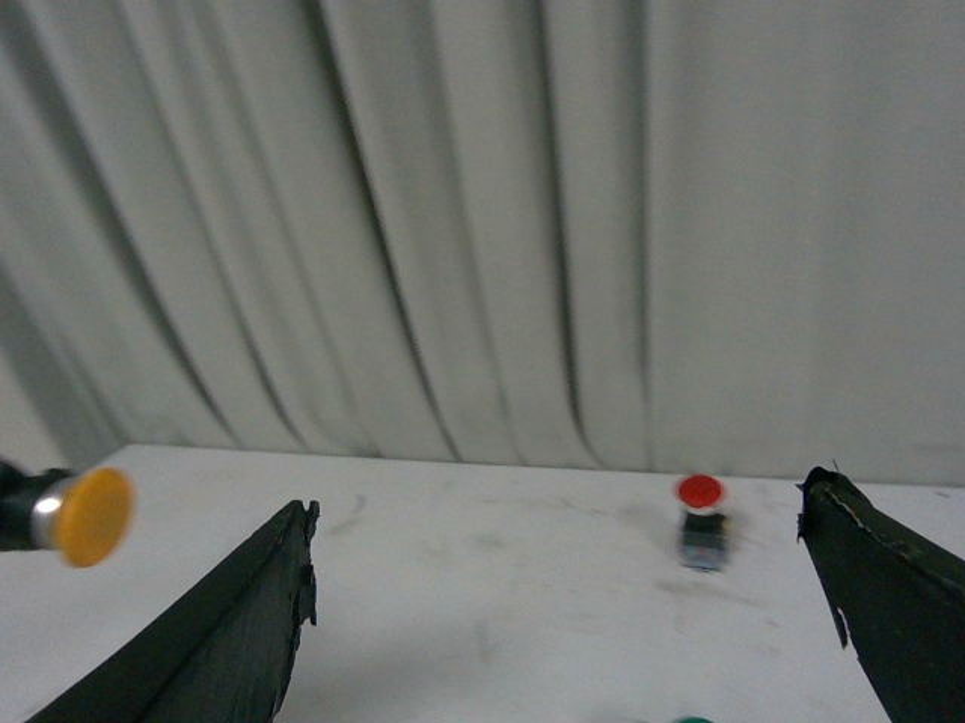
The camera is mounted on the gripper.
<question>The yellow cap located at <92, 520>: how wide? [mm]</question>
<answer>25 mm</answer>
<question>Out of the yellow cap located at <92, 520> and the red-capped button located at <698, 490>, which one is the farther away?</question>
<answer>The red-capped button</answer>
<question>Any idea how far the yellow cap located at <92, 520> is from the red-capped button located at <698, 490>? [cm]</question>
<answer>41.8 cm</answer>
